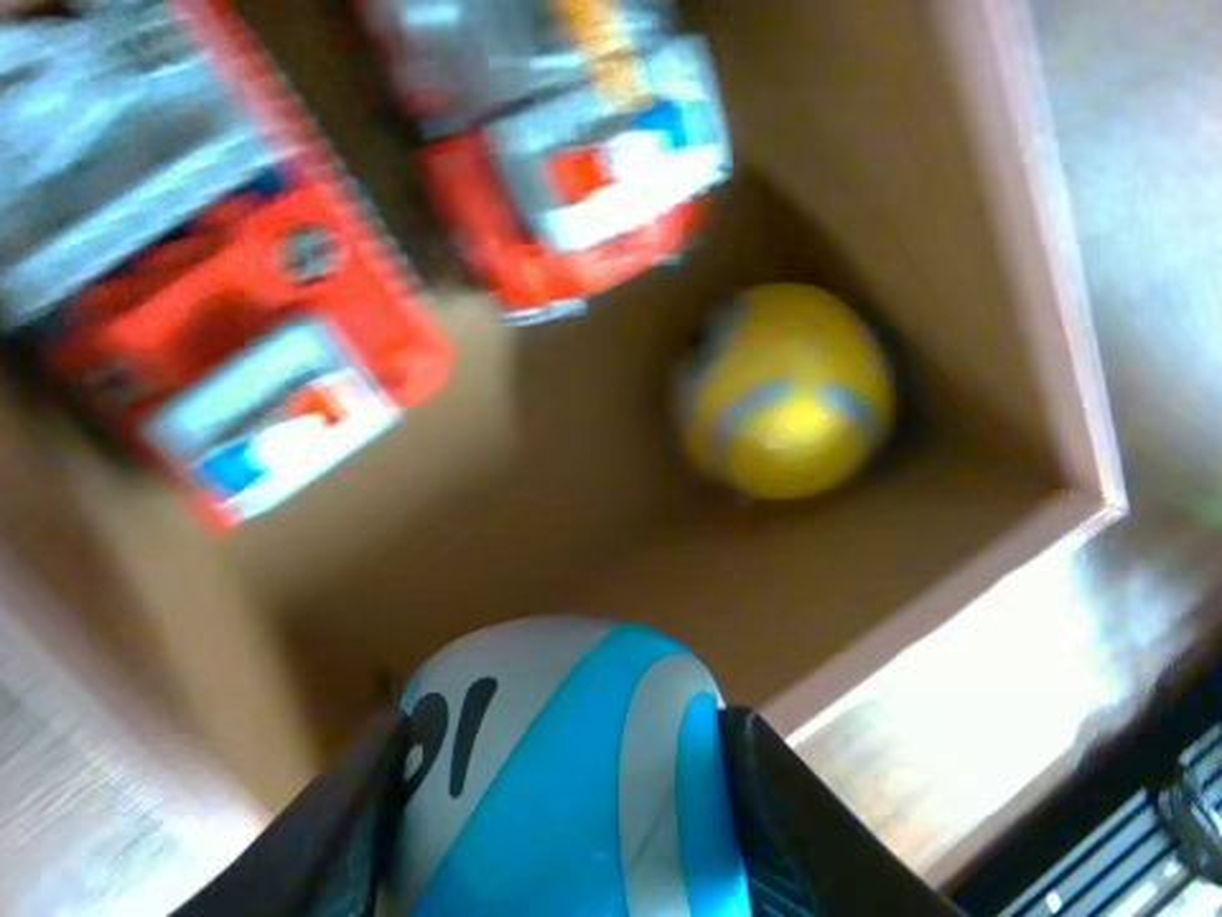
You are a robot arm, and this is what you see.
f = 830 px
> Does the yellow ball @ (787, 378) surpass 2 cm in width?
Yes.
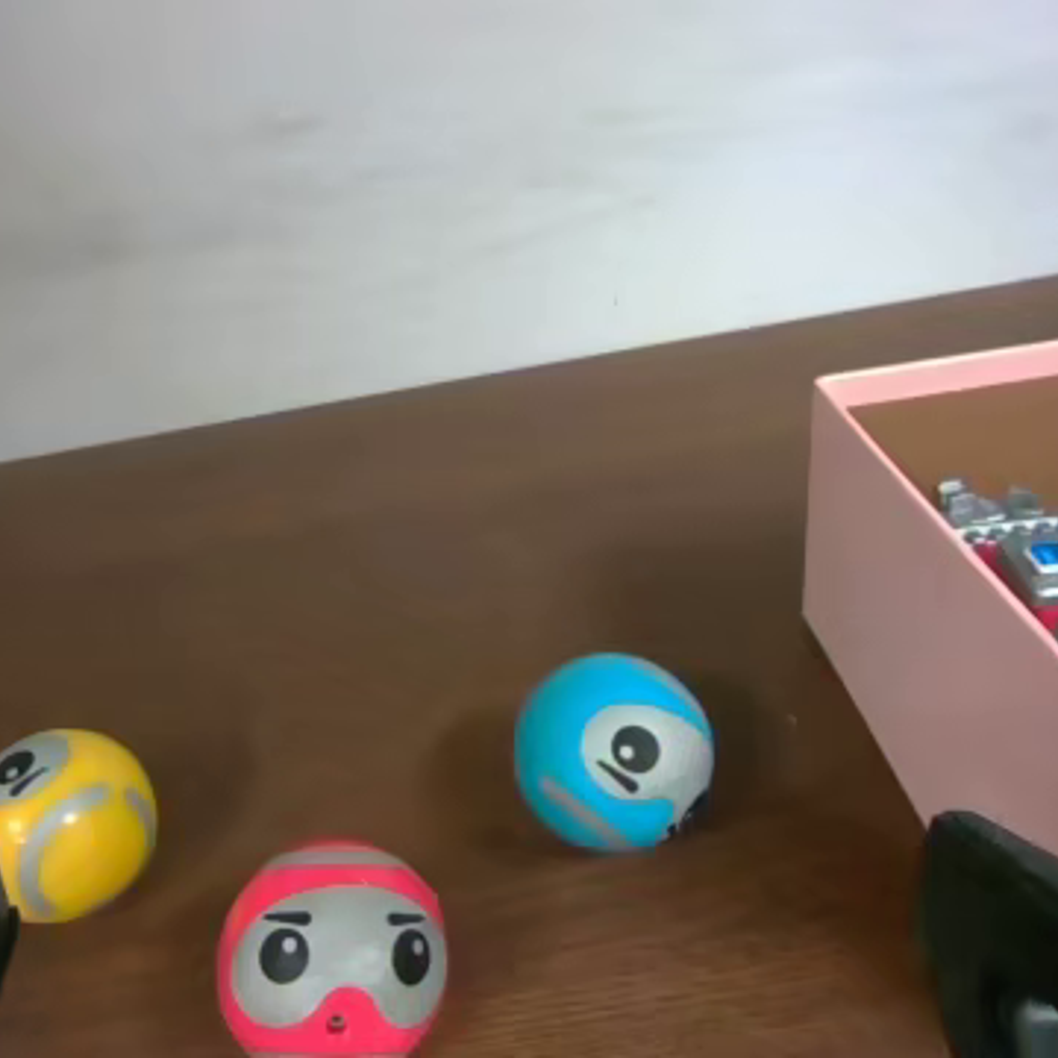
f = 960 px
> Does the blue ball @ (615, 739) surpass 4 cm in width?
Yes.
